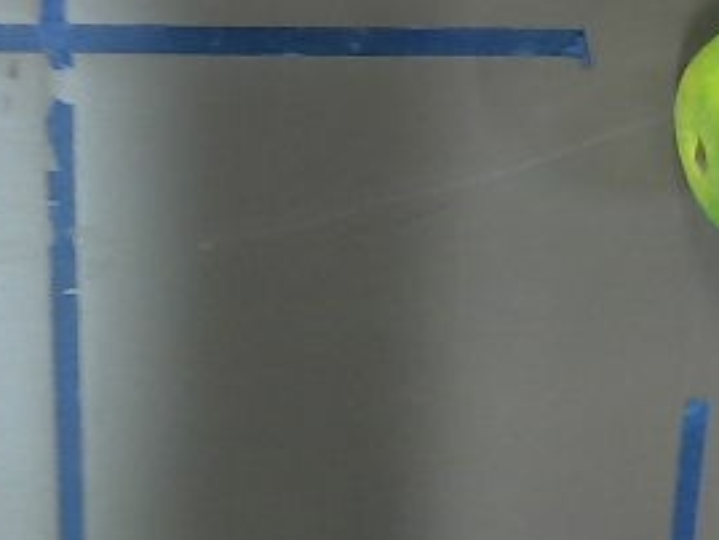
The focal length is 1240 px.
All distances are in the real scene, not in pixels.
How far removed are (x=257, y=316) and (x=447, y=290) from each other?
7.3 centimetres

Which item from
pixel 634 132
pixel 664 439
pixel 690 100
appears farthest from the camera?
pixel 664 439

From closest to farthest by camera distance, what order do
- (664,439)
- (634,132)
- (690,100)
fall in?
(690,100) < (634,132) < (664,439)

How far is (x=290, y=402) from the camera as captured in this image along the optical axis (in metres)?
0.484

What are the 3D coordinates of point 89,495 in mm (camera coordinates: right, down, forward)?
(-106, 88, 485)

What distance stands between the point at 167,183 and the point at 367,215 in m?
0.076

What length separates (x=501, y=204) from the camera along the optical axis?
47.3 cm

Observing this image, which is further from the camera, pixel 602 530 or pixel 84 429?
pixel 602 530

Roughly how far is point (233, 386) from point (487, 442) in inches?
4.07

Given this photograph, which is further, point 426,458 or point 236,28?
point 426,458

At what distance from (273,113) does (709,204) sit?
6.19 inches

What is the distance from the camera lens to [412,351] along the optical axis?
0.484 metres

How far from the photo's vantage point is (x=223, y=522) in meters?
0.495

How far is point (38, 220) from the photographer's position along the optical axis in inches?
17.81

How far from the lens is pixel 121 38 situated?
437mm

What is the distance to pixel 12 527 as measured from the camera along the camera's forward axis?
0.485 meters

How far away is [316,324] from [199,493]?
83mm

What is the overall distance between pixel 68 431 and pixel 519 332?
179mm

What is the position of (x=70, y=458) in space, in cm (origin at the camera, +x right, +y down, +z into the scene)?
(-11.2, 7.3, 47.9)

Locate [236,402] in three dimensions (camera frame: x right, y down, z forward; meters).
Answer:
(-0.048, 0.051, 0.481)

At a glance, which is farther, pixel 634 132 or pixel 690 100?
pixel 634 132

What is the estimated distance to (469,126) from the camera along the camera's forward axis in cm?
46.3

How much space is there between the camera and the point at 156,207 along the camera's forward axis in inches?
17.97
